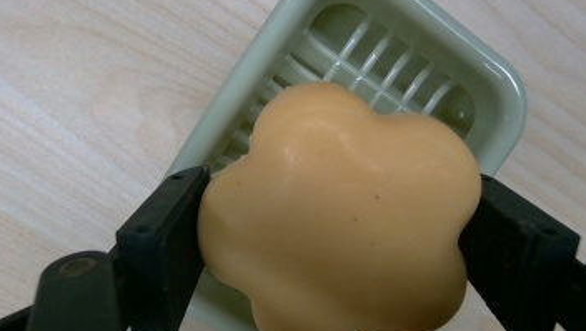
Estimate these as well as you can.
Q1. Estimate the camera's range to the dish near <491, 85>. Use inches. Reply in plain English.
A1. The dish near <491, 85> lies at roughly 4.5 inches from the camera.

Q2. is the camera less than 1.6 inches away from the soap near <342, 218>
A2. no

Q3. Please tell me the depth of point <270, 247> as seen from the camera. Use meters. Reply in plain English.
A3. Relative to the camera, point <270, 247> sits at a depth of 0.076 meters.

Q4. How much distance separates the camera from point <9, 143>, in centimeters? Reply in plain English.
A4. Point <9, 143> appears at a camera distance of 13.7 centimeters.

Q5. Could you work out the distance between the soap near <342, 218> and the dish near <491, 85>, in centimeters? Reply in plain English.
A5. The distance from the soap near <342, 218> to the dish near <491, 85> is 7.8 centimeters.

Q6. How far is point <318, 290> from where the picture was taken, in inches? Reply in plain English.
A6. The distance from the camera to point <318, 290> is 3.0 inches.

